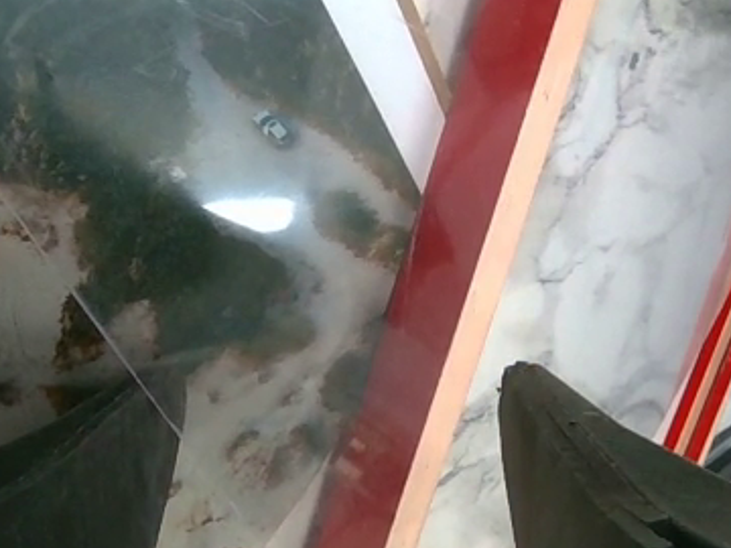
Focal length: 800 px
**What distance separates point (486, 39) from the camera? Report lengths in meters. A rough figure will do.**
0.18m

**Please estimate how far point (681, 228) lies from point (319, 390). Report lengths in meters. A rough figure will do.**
0.23m

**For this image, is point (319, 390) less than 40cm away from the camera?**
yes

